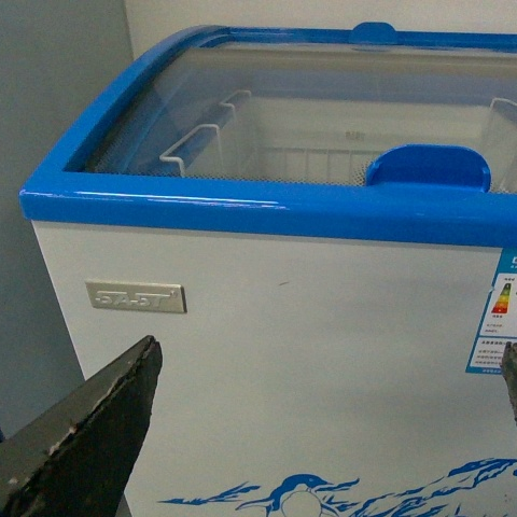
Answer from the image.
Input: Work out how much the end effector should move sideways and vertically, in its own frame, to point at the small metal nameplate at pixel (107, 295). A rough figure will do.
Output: left: 136 millimetres / down: 97 millimetres
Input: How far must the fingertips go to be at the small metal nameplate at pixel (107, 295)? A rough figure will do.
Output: about 237 millimetres
